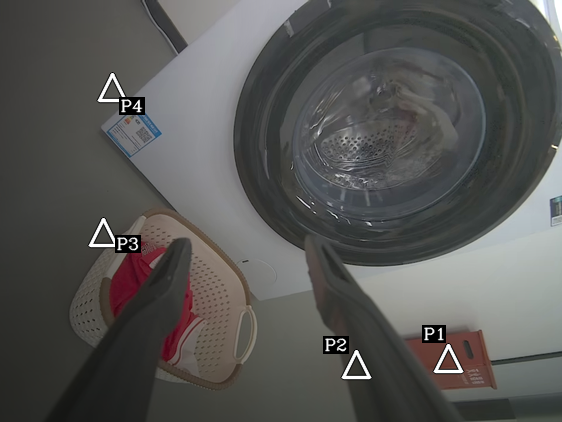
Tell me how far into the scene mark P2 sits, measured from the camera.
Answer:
6.9 cm
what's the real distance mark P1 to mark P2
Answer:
184.6 cm
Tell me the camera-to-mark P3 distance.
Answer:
49.3 cm
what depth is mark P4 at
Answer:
61.9 cm
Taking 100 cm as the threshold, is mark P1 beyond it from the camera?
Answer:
Yes
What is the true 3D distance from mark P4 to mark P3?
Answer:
35.9 cm
